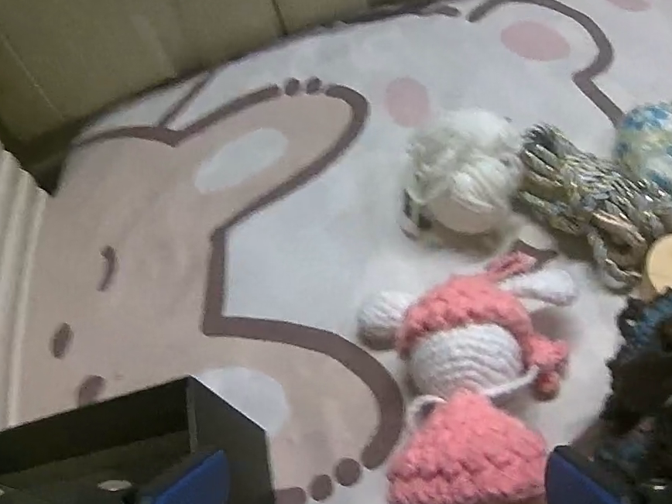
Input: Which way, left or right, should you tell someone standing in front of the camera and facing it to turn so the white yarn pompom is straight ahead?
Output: left
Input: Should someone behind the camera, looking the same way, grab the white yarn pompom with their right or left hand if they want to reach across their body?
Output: left
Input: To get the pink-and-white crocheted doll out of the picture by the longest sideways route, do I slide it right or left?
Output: left
